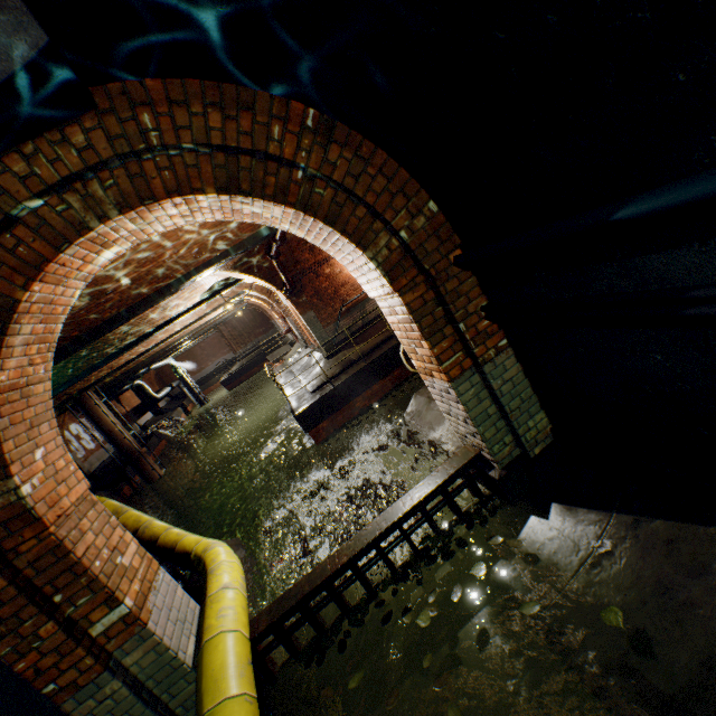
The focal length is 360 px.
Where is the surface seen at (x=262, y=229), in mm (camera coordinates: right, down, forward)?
(-2014, -2698, 7539)

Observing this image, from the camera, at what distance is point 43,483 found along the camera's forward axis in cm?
269

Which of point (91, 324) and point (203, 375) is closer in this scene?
point (91, 324)

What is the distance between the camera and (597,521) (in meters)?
2.93

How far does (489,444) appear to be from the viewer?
3.57 metres

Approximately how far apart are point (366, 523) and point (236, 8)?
5.23 meters

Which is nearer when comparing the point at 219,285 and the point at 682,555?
the point at 682,555

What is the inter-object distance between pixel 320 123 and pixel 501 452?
334 cm

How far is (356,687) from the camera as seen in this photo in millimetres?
3160

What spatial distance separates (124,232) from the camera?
2785 mm

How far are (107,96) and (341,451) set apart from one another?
402 inches

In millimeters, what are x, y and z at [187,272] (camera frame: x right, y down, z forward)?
(-3431, -1721, 7199)

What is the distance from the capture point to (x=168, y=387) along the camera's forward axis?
34125 mm

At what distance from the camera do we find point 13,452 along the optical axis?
2.52 m

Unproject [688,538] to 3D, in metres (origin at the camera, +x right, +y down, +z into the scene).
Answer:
(2.22, 1.21, 2.40)

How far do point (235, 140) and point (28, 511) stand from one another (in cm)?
298

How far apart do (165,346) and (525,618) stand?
2185cm

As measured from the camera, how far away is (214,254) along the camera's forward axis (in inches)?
285

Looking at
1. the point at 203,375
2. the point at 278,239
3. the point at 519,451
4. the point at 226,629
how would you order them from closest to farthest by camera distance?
the point at 226,629
the point at 519,451
the point at 278,239
the point at 203,375

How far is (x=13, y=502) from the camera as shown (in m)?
2.47

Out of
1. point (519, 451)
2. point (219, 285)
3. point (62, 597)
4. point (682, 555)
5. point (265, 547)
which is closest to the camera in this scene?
point (682, 555)

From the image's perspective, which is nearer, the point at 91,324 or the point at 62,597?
the point at 62,597

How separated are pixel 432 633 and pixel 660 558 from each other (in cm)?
193
